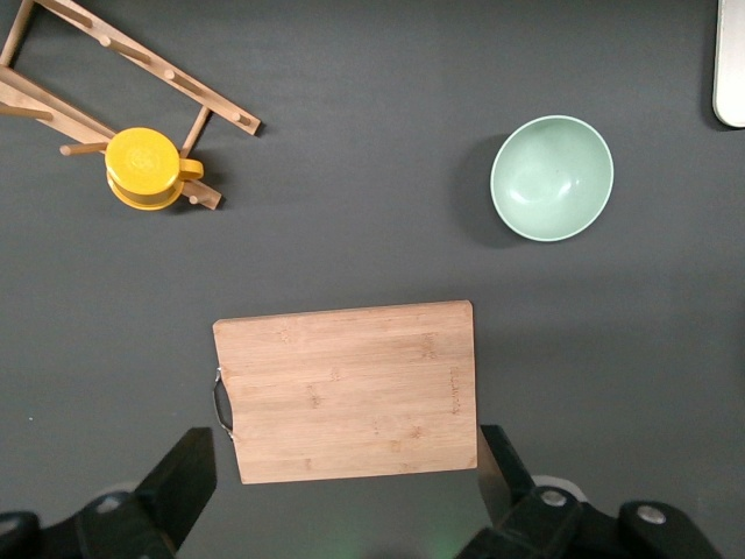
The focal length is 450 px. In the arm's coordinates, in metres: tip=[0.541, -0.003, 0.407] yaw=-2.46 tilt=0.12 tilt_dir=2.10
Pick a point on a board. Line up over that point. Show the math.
Board: pixel (349, 389)
Where the gripper would land: (373, 266)
Offset right in the picture ≈ -0.034 m
Offset up in the picture ≈ -0.161 m
Picture right, in the arm's axes = (cos(yaw), sin(yaw)) = (cos(-2.46), sin(-2.46)) = (-0.777, -0.630)
Picture up, in the arm's axes = (-sin(yaw), cos(yaw)) = (0.630, -0.777)
Move = offset right × picture right + offset up × picture up = -0.034 × (-0.777, -0.630) + (-0.161) × (0.630, -0.777) = (-0.075, 0.147) m
Target = tip + move = (0.541, -0.003) + (-0.075, 0.147) = (0.466, 0.144) m
Length of the move = √((-0.075)² + 0.147²) = 0.165 m
Lined up already (within 0.02 m)? 0.165 ≥ 0.02, so no
